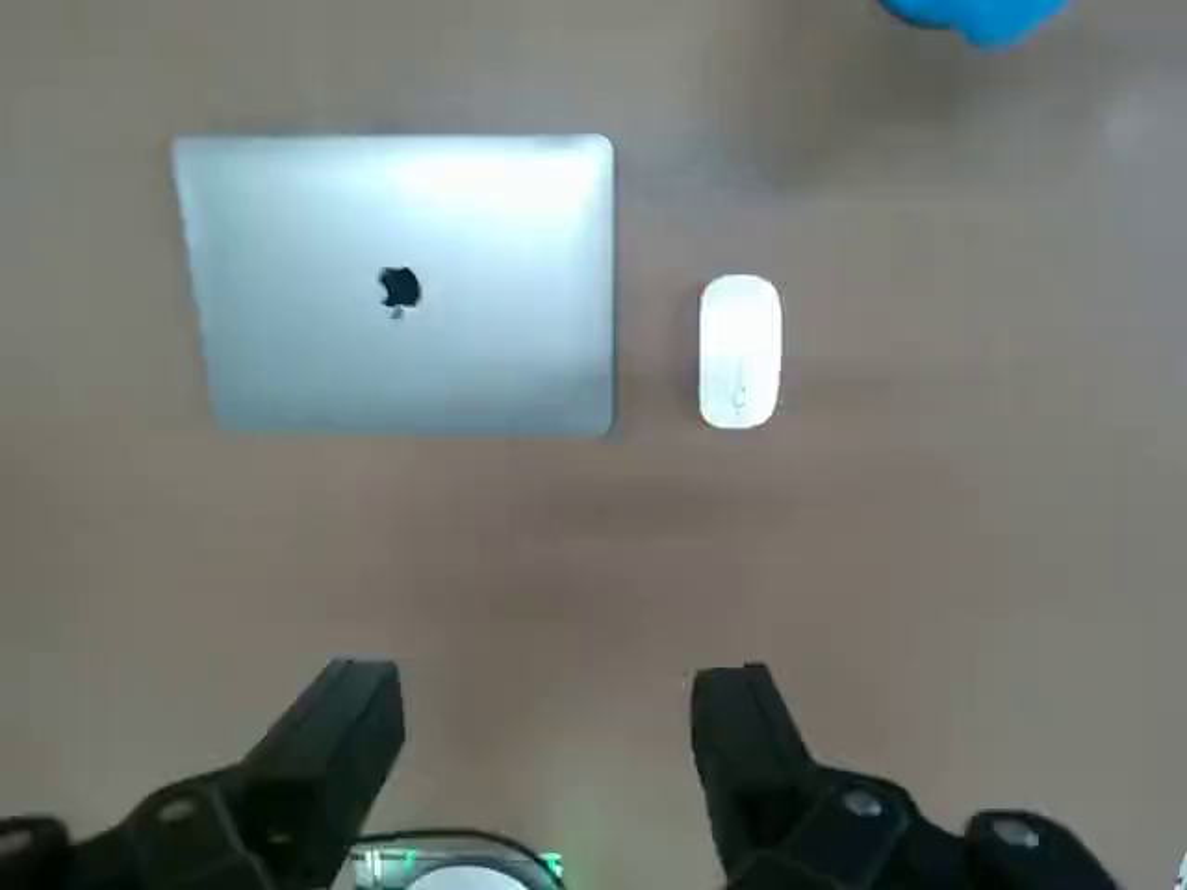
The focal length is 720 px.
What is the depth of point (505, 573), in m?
0.588
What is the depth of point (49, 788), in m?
0.656
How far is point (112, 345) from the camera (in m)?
0.540
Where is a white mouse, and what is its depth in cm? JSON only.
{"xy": [739, 305], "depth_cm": 51.5}
